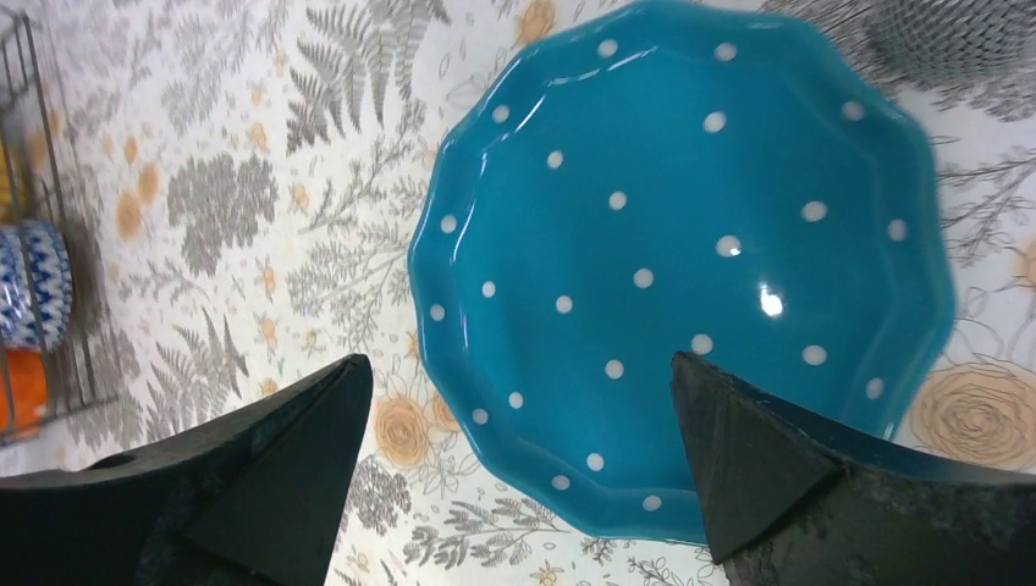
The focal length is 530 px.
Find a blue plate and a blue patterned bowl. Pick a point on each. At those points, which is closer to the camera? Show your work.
Blue plate: pixel (681, 204), depth ≈ 19.7 cm
Blue patterned bowl: pixel (44, 244), depth ≈ 42.3 cm
Compare the depths: 19.7 < 42.3
Closer: blue plate
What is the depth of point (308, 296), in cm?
33.5
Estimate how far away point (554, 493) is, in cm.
21.1
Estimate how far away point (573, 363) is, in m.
0.22
